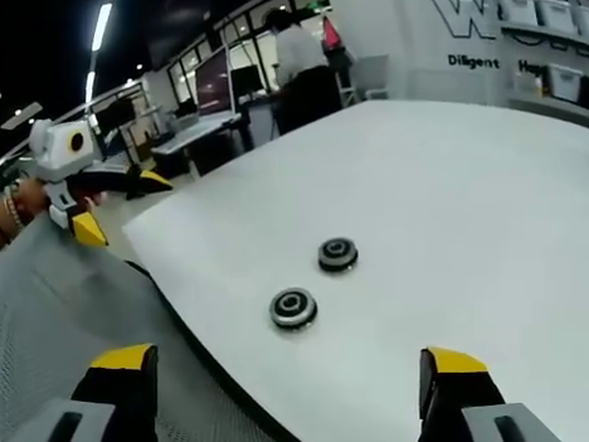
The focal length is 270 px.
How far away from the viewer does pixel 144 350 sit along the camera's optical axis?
88 mm

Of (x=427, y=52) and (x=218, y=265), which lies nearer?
(x=218, y=265)

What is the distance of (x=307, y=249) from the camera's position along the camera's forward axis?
1.072 ft

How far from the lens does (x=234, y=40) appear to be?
3739mm

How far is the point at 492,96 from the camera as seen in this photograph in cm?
174.6

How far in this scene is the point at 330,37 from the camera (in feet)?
6.80

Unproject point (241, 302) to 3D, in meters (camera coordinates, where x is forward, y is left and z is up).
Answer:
(0.275, 0.058, -0.089)

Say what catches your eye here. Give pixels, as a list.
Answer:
- person [305,68]

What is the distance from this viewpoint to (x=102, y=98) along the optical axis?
11.572 ft

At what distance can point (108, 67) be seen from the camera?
3.02 meters

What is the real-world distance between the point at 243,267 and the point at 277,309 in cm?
10.7

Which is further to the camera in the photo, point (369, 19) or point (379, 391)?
point (369, 19)

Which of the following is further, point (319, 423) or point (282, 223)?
point (282, 223)

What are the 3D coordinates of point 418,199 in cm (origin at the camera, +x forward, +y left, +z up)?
(36.3, -18.3, 3.1)

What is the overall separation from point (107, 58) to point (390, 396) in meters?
4.70

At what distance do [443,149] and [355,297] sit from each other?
0.44 metres

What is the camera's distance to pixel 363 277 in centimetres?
26.6

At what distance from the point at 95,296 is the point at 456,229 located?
431 mm
